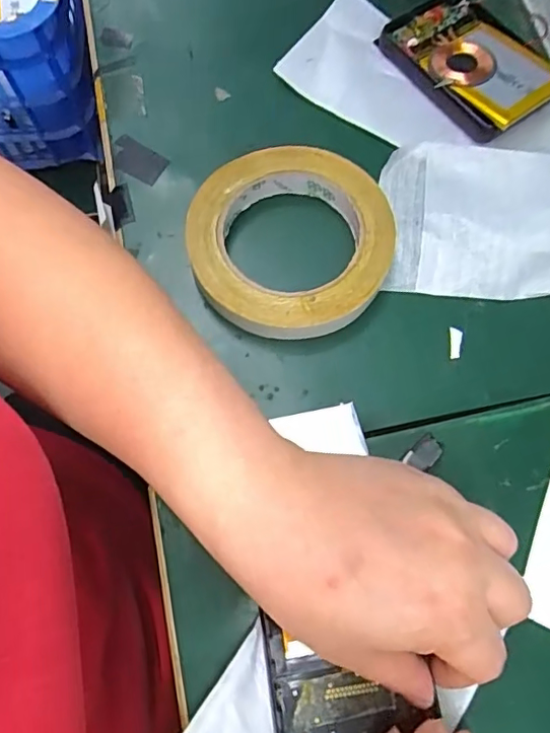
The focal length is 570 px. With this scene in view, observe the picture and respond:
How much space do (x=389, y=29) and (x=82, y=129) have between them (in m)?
0.322

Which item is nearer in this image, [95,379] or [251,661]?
[95,379]

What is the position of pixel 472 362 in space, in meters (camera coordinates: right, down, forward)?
(0.108, -0.002, 0.313)

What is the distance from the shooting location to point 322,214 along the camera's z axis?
0.350m

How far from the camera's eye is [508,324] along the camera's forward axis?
1.054ft

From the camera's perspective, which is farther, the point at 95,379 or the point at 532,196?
the point at 532,196

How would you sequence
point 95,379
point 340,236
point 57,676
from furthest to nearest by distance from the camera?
point 340,236
point 95,379
point 57,676

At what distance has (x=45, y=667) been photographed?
0.620ft

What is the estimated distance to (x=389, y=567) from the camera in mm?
203

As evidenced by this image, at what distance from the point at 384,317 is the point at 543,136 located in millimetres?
169

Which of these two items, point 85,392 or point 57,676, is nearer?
point 57,676

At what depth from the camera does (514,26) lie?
0.380 m

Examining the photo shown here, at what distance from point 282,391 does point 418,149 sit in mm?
173

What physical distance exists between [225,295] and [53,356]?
9.6 centimetres

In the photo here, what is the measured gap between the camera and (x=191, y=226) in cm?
31.8

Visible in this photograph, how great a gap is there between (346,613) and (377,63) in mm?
342

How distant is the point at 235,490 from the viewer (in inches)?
8.54

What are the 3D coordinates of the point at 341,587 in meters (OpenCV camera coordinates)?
(0.023, 0.078, 0.202)

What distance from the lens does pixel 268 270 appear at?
1.177 feet

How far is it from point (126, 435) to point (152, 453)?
0.045ft

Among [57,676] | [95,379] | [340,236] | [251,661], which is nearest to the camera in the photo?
[57,676]

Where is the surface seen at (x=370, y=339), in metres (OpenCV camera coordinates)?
(0.053, -0.015, 0.314)

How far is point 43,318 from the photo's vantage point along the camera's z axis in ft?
0.795
